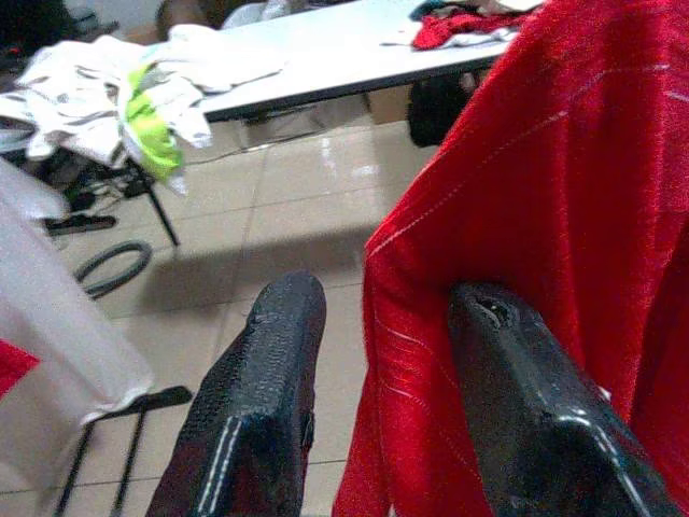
Looking at this photo, what's the depth of the spot at pixel (659, 67)?
A) 1.3in
B) 2.6in
B)
Looking at this photo, what's the depth of the spot at pixel (383, 334)?
A) 2.1in
B) 4.1in
B)
Looking at this photo, what's the depth of the spot at pixel (538, 85)?
A) 5.9in
B) 0.6in
C) 1.3in
D) 2.7in
D)
Looking at this photo, what's the depth of the spot at pixel (668, 38)?
A) 5.5in
B) 2.6in
B)
Looking at this photo, what's the depth of the spot at pixel (497, 117)?
A) 2.9in
B) 5.9in
A)
Looking at this photo, what's the depth of the spot at pixel (198, 29)?
A) 16.2in
B) 32.7in
B)
